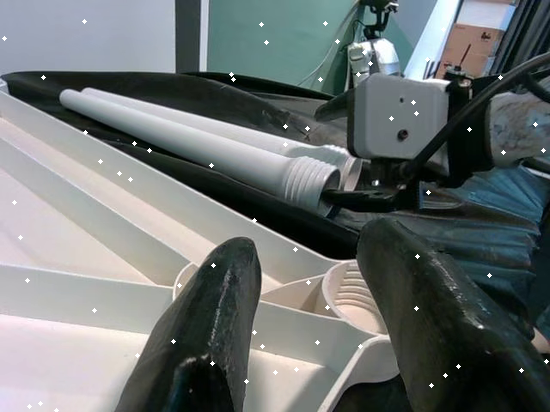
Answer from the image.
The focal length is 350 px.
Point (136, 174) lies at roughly 11.5 inches from the camera.
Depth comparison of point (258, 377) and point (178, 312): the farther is point (258, 377).
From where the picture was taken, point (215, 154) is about 13.0 inches away.
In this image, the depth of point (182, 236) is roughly 9.9 inches.
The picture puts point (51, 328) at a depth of 6.1 inches.
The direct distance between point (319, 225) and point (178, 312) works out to 7.6 inches.
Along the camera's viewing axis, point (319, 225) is 10.0 inches out.
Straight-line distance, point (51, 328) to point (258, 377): 3.7 inches.
